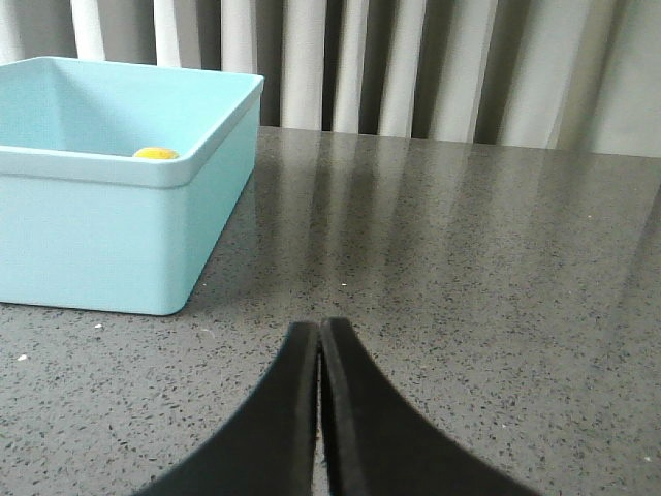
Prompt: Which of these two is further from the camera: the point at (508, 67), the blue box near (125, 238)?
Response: the point at (508, 67)

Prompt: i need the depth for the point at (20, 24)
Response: about 0.72 meters

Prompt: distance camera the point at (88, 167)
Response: about 0.26 meters

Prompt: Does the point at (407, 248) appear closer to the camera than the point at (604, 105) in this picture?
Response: yes

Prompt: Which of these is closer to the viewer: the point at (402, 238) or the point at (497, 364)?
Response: the point at (497, 364)

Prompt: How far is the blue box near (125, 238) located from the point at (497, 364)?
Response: about 0.23 meters

